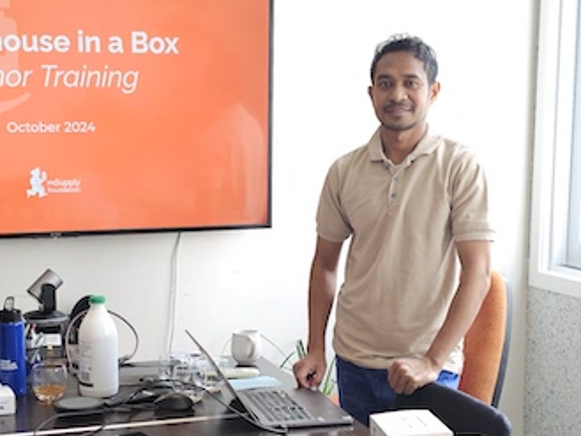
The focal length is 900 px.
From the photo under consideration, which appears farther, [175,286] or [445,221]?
[175,286]

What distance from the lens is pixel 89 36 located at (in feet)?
10.5

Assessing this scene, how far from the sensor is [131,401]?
246 cm

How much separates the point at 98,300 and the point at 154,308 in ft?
2.88

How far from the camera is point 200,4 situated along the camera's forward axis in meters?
3.32

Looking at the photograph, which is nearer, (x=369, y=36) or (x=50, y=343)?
(x=50, y=343)

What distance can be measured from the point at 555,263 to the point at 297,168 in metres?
1.17

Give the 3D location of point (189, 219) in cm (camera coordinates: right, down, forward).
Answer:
(-38, 1, 337)

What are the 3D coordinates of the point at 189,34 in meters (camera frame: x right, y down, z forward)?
(-0.37, -0.67, 3.31)

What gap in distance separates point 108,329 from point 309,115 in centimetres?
139

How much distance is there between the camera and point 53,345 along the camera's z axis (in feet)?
9.04

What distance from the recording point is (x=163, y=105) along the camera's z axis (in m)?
3.31

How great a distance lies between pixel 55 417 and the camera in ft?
7.58

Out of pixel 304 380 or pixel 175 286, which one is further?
pixel 175 286

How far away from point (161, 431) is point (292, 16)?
1.83 metres

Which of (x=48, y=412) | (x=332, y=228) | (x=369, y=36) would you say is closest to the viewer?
(x=48, y=412)

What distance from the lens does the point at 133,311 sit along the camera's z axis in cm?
336

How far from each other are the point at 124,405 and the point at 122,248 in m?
1.00

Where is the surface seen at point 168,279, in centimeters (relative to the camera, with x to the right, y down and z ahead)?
(-47, 24, 340)

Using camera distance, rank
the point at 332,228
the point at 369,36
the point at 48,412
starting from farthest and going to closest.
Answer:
1. the point at 369,36
2. the point at 332,228
3. the point at 48,412

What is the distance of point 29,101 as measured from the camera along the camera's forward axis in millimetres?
3152

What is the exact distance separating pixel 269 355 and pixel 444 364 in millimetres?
1101

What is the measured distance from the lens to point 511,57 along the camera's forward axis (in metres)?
3.79
